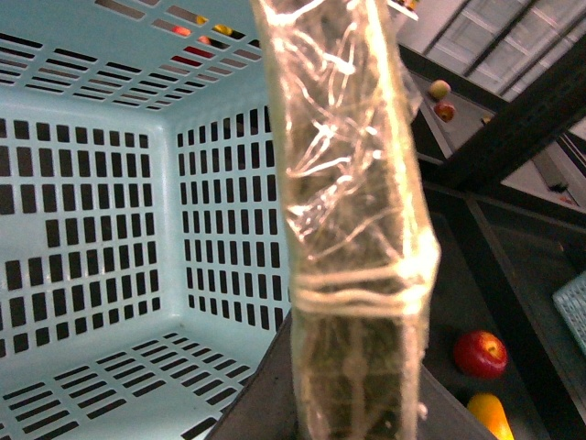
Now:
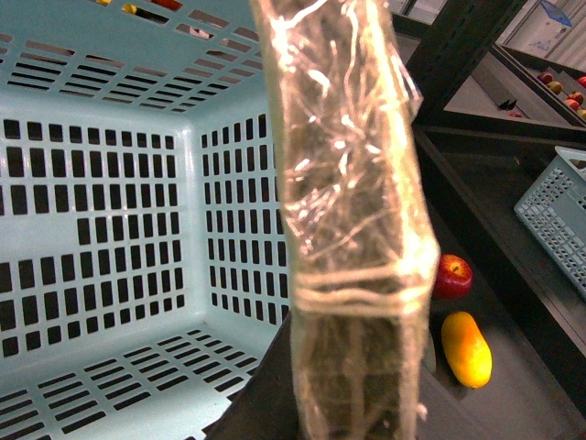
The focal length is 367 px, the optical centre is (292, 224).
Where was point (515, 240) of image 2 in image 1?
[550, 330]
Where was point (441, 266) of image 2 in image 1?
[477, 342]
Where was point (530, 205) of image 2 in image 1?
[571, 297]
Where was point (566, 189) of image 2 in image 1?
out of view
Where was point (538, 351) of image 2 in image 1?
out of view
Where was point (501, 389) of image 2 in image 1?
out of view
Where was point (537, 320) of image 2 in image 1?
[567, 422]
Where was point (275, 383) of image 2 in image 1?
on the gripper
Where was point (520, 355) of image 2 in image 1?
out of view
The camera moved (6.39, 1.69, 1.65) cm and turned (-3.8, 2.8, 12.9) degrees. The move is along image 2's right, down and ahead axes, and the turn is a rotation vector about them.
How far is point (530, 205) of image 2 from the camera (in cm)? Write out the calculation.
In image 1: (571, 297)
Lens distortion: small
With the camera's turn undone = (571, 297) rotated by (3.8, -2.8, -12.9) degrees = (549, 211)
Parallax in x = 549 − 530 = 19 px
Pixels from centre = 549 − 292 = 257 px
Depth = (focal length × move right − pixels from centre × move ahead) ÷ parallax = (367 × 6.39 − 257 × 1.65) ÷ 19 = (2345.13 − 424.05) ÷ 19 = 1921.08 ÷ 19 = 101.1 cm
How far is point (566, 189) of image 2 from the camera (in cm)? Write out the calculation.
In image 1: out of view, so can't triangulate
Depth ≈ 91.4 cm
